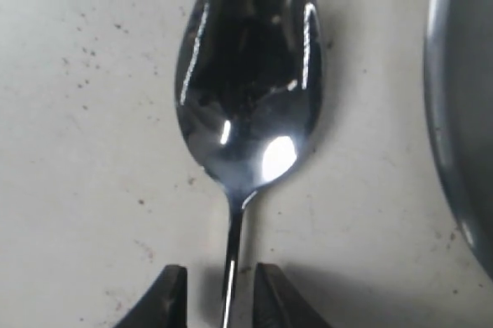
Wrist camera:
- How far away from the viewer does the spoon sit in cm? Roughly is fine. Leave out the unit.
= 10
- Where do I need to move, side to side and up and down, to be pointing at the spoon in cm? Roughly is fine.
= right: 1, up: 6
